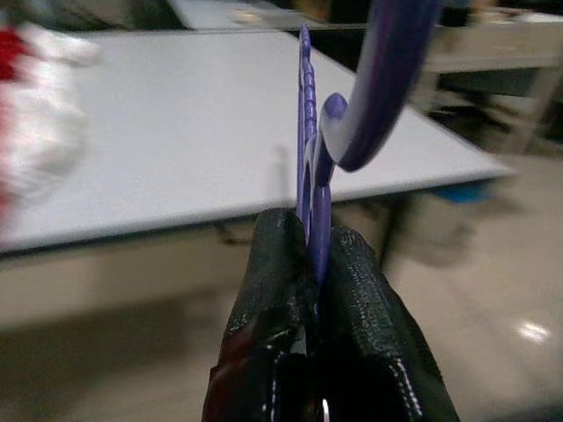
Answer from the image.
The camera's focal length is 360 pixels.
[request] Judging from the image, how far is the surface at (451, 174) from the surface at (40, 70)? Give it in centimeters. Number only.
[reply] 54.3
[request] camera to the surface at (133, 229) distance pls
Give it in centimeters. Number only.
[reply] 26.2
[request] How far is the surface at (268, 263) from the surface at (133, 229)? Give it in centimeters. Number only.
[reply] 22.1
[request] Report the depth value at the surface at (325, 262). Give it in centimeters. Number only.
[reply] 7.5
[request] If I'm looking through this camera, how far away is the surface at (164, 161)? Give it in centimeters. Number only.
[reply] 34.4
[request] I'd like the distance from the camera to the surface at (325, 194). Give it in centimeters. Number only.
[reply] 7.9
